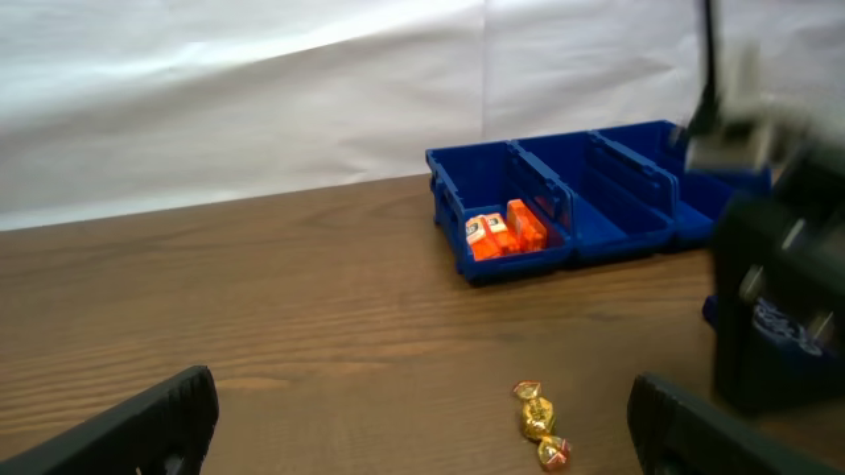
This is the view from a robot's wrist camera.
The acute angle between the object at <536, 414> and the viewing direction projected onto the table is 8°.
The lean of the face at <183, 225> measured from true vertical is 90°.
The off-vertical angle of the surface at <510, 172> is 1°.
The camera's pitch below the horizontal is 32°.
